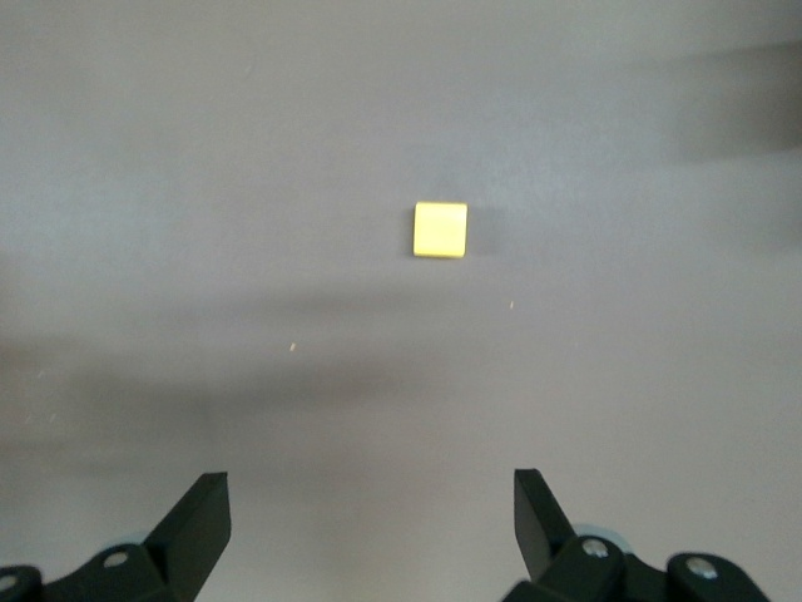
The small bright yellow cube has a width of 5.0cm.
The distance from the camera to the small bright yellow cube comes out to 48.9cm.
